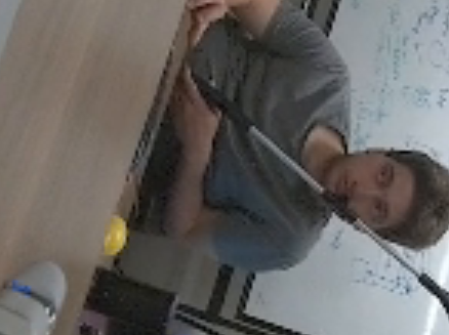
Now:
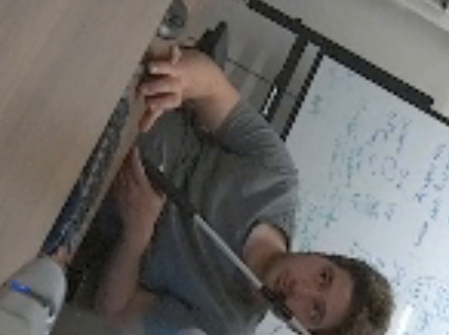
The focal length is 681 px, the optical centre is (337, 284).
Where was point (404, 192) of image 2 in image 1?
out of view
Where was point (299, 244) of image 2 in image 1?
[354, 144]
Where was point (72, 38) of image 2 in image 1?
out of view
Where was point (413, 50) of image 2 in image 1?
out of view
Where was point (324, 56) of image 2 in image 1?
out of view
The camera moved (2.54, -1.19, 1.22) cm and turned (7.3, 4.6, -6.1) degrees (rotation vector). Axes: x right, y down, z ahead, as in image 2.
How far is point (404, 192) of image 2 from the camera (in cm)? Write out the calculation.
Same point in image 1: out of view, so can't triangulate
Depth ≈ 225.0 cm
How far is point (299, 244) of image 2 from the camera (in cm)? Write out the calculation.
Same point in image 1: (354, 144)
Lens distortion: small, but non-square pixels can throw off triangulation
Depth ≈ 215.9 cm
